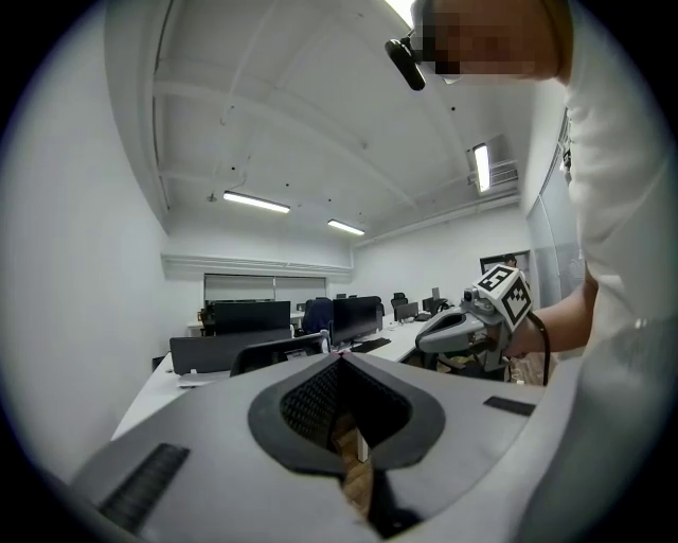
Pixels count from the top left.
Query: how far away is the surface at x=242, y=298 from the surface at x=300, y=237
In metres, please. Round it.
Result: approx 2.8 metres
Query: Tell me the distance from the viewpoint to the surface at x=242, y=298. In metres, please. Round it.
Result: Estimated at 4.4 metres.
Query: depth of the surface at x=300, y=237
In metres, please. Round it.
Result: Around 5.5 metres.
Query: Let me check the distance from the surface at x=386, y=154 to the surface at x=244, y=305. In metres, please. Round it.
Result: It's about 3.6 metres.
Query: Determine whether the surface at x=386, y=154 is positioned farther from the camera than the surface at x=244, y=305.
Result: yep
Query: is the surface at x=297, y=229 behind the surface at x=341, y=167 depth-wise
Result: yep
